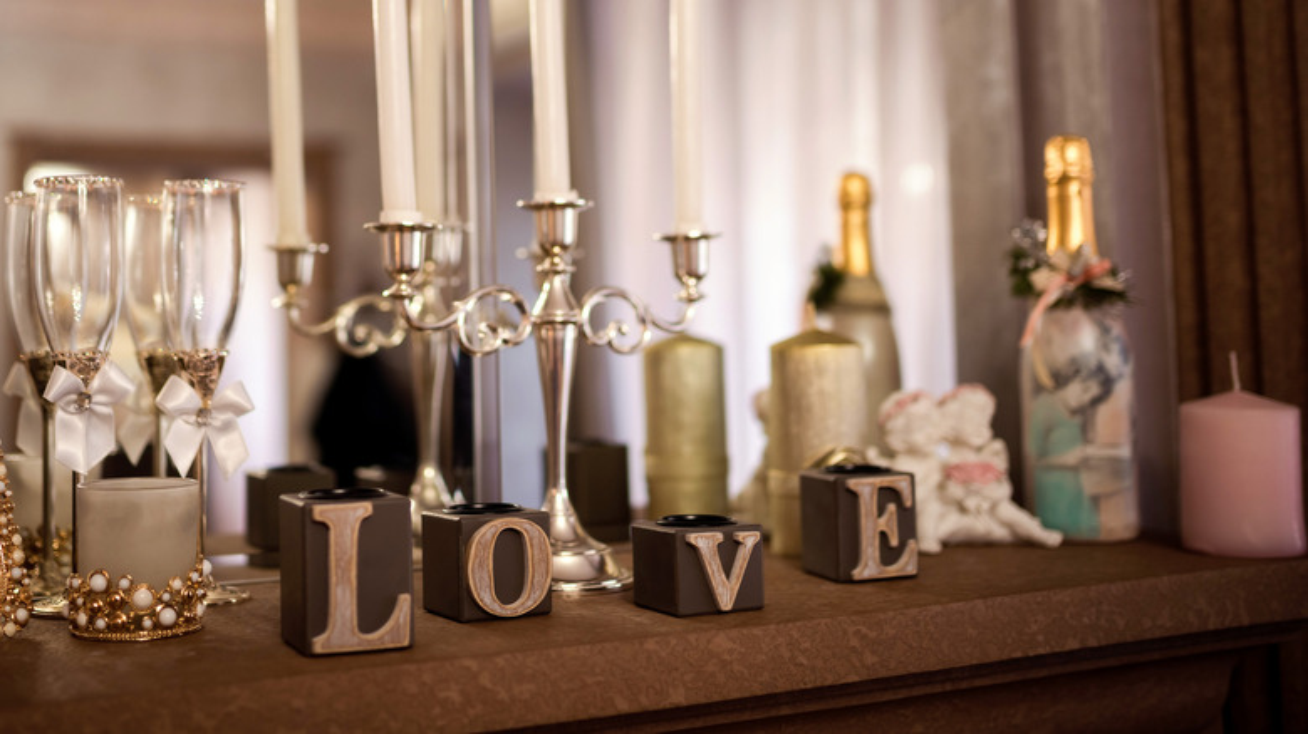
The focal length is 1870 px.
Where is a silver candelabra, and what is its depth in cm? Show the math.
Pixel: (497, 332)
Edges: (369, 225), (631, 577)
Apparent span = √((631 − 369)² + (577 − 225)²) = 439 px
Real span ≈ 28.8 cm
Depth = focal length × real span / apparent span = 1870 × 28.8 / 439 = 122.7 cm
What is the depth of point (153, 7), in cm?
133.1
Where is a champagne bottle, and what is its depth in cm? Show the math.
Pixel: (1079, 374)
Edges: (1065, 136), (1085, 538)
Apparent span = √((1085 − 1065)² + (538 − 136)²) = 402 px
Real span ≈ 29.8 cm
Depth = focal length × real span / apparent span = 1870 × 29.8 / 402 = 138.6 cm
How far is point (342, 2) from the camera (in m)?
1.383
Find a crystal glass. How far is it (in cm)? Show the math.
Pixel: (74, 297)
Edges: (47, 615), (84, 176)
Apparent span = √((84 − 47)² + (615 − 176)²) = 441 px
Real span ≈ 26.7 cm
Depth = focal length × real span / apparent span = 1870 × 26.7 / 441 = 113.2 cm
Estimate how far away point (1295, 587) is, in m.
1.261
